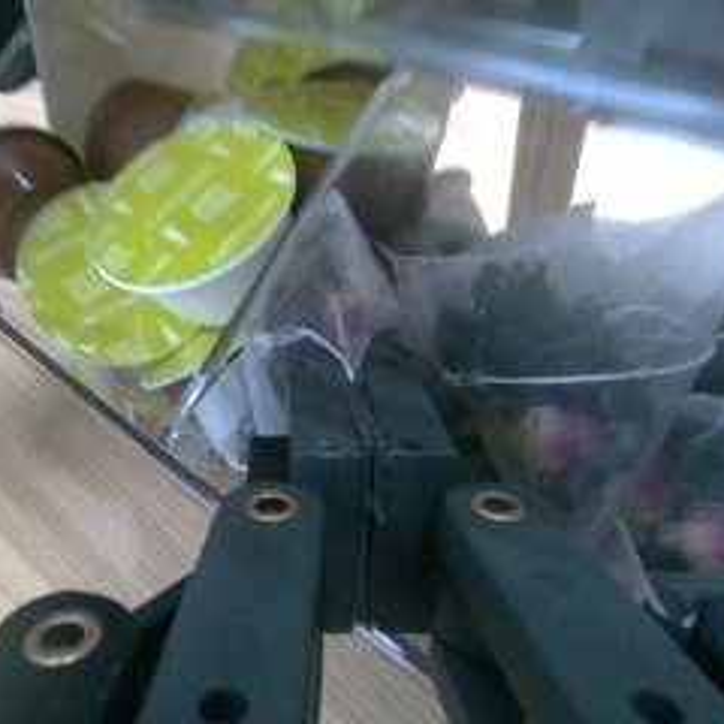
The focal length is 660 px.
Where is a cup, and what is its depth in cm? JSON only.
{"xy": [16, 167], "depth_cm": 19.9}
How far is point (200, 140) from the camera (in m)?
0.166
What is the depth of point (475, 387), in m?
0.097
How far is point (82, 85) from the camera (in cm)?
21.3
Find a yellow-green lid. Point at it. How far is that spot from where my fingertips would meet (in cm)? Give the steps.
Where the fingertips would meet: at (340, 399), depth: about 11.2 cm
Yellow-green lid: at (95, 318), depth: about 17.3 cm
Ahead = object depth - fingertip depth = 17.3 - 11.2 = 6.1 cm
Right of the fingertips: about -6.0 cm
Down from the fingertips: about -1.8 cm
Total distance = sqrt(ahead^2 + right^2 + down^2) = sqrt(6.1^2 + (-6.0)^2 + (-1.8)^2) = 8.7 cm
